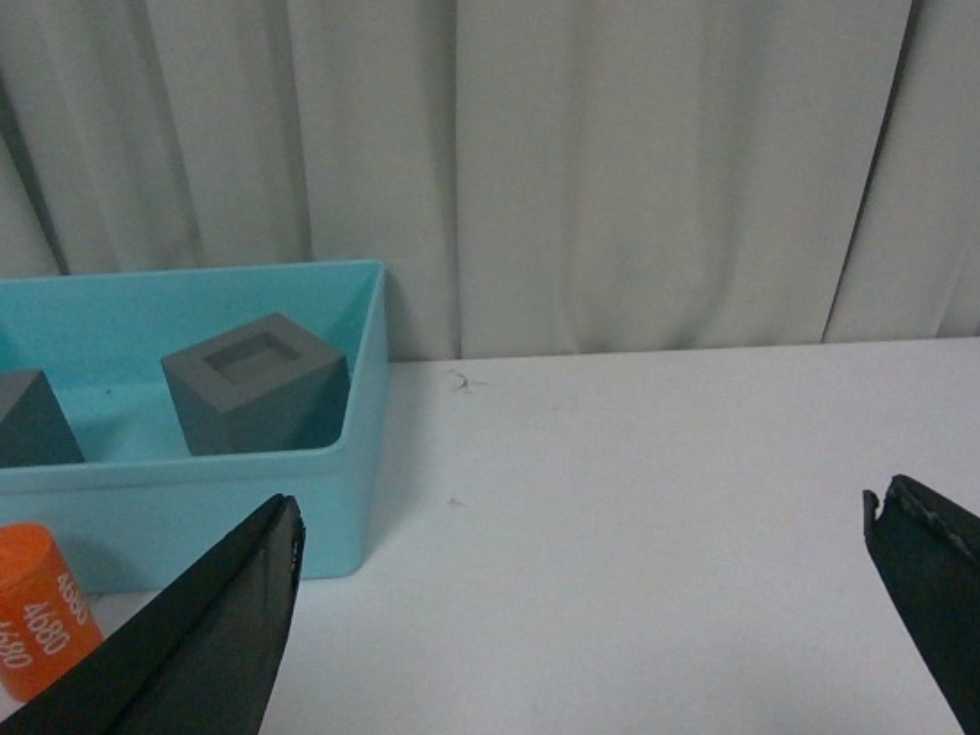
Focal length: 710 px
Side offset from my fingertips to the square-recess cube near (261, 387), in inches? left 6.2 inches
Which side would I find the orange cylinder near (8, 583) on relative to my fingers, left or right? left
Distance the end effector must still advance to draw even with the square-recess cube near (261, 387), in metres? around 0.294 metres
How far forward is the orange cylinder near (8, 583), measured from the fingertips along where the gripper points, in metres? around 0.145 metres
